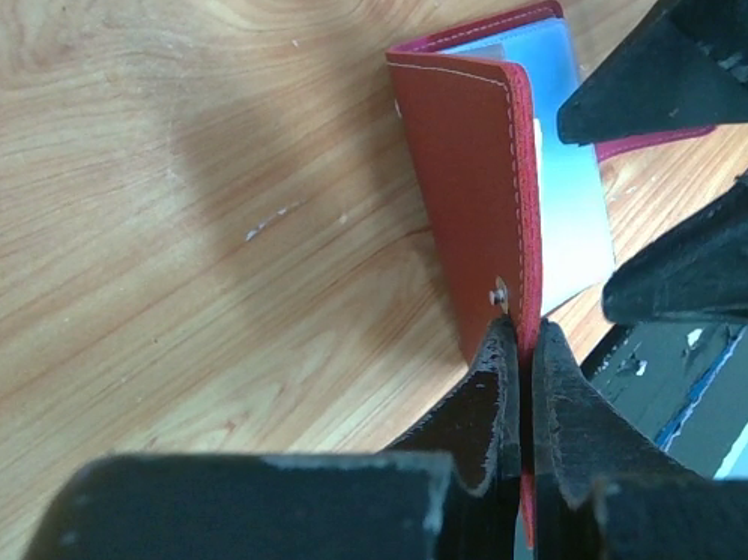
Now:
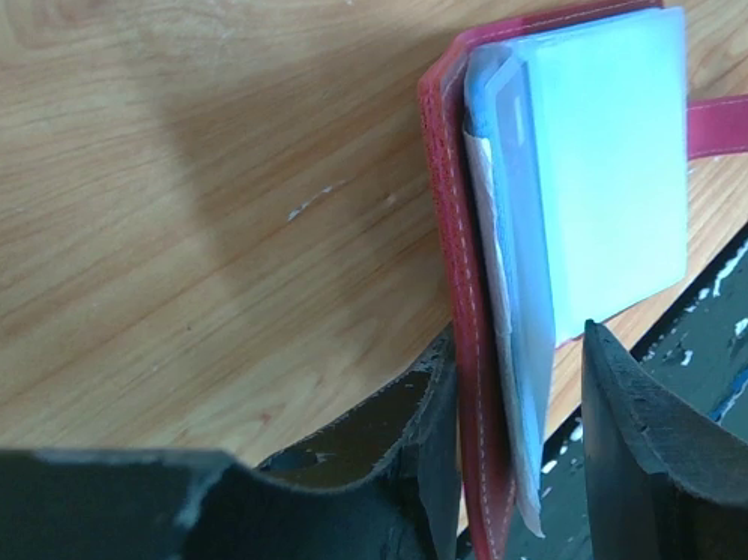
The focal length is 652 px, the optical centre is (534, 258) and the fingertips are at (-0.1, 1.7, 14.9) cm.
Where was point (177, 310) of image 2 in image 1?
[144, 324]
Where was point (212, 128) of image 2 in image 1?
[175, 156]
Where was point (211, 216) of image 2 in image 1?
[173, 237]
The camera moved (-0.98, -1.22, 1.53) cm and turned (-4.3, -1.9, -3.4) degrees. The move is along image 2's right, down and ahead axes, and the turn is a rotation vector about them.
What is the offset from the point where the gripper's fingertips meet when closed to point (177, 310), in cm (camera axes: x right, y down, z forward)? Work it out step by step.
In image 1: (144, 324)
Lens distortion: small
Without the rotation = (144, 324) rotated by (4.3, 1.9, 3.4) degrees = (172, 252)
Shift in y = 252 − 310 = -58 px
Pixels from centre = 252 − 258 = -6 px
Depth = (focal length × move down − pixels from centre × move ahead) ÷ shift = (652 × (-1.22) − (-6) × 1.53) ÷ (-58) = (-795.44 − (-9.18)) ÷ (-58) = -786.26 ÷ (-58) = 13.6 cm
Right of the camera = (x − centre x) × depth ÷ focal length = (177 − 534) × 13.6 ÷ 652 = -7.4 cm
Down from the camera = (y − centre y) × depth ÷ focal length = (310 − 258) × 13.6 ÷ 652 = 1.1 cm
Offset = (right, down, depth) − fingertips = (-7.4, 1.1, 13.6) − (-0.1, 1.7, 14.9) = (-7.3, -0.6, -1.3) cm
Is that point where the fingertips would close? no
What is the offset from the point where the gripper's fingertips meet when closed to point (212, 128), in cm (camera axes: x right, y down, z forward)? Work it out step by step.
In image 1: (175, 156)
Lens distortion: small
Without the rotation = (175, 156) rotated by (4.3, 1.9, 3.4) degrees = (205, 87)
Shift in y = 87 − 128 = -41 px
Pixels from centre = 87 − 258 = -171 px
Depth = (focal length × move down − pixels from centre × move ahead) ÷ shift = (652 × (-1.22) − (-171) × 1.53) ÷ (-41) = (-795.44 − (-261.63)) ÷ (-41) = -533.81 ÷ (-41) = 13.0 cm
Right of the camera = (x − centre x) × depth ÷ focal length = (212 − 534) × 13.0 ÷ 652 = -6.4 cm
Down from the camera = (y − centre y) × depth ÷ focal length = (128 − 258) × 13.0 ÷ 652 = -2.6 cm
Offset = (right, down, depth) − fingertips = (-6.4, -2.6, 13.0) − (-0.1, 1.7, 14.9) = (-6.3, -4.3, -1.9) cm
Is that point where the fingertips would close? no
